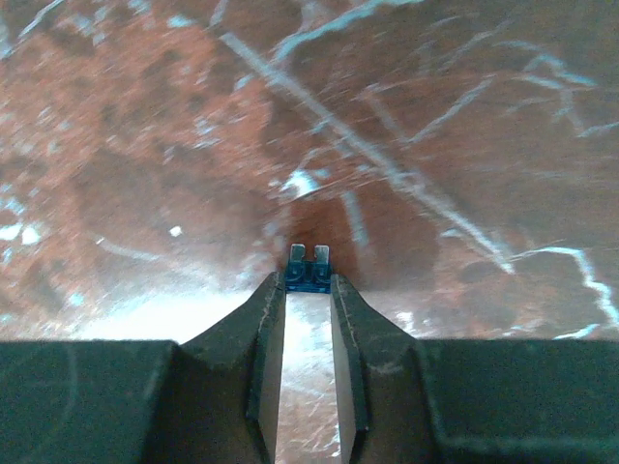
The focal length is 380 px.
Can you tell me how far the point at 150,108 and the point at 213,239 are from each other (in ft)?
0.169

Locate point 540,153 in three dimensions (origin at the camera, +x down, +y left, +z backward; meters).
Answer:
(-0.030, -0.083, -0.137)

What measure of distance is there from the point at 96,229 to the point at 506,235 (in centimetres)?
15.9

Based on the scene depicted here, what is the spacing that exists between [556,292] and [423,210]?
0.067 meters

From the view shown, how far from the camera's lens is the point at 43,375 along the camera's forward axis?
1.23 inches

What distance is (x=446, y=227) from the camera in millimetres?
145

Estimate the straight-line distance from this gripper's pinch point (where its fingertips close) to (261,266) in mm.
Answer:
15

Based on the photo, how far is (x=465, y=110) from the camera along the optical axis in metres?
0.133

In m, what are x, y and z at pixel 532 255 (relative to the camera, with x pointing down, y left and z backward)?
(0.008, -0.087, -0.149)

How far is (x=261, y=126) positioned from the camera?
0.134m

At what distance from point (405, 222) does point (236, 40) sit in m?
0.088

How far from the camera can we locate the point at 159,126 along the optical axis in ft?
0.439

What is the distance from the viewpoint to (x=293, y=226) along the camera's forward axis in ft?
0.476

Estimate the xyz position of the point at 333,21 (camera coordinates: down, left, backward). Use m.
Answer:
(-0.070, -0.007, -0.124)

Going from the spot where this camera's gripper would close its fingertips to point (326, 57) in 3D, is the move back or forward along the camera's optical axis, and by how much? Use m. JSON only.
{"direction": "back", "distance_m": 0.021}

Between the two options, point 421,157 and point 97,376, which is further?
point 421,157

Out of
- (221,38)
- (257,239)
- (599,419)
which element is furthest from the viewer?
(257,239)

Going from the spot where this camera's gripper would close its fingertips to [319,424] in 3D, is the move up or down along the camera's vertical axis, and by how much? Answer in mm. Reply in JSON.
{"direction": "down", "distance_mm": 69}

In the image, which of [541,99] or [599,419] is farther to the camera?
[541,99]

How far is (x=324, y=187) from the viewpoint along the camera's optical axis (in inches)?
5.54

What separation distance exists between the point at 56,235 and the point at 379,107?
13.1 cm

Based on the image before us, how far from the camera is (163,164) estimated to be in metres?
0.138

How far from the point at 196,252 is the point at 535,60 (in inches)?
5.49

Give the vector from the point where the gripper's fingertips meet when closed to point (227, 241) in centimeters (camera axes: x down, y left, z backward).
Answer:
(-1.6, 2.7, 0.2)

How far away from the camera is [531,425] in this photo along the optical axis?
0.095 feet

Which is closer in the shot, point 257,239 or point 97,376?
point 97,376

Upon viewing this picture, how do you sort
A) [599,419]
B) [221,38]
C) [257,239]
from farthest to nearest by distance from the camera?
[257,239] > [221,38] > [599,419]
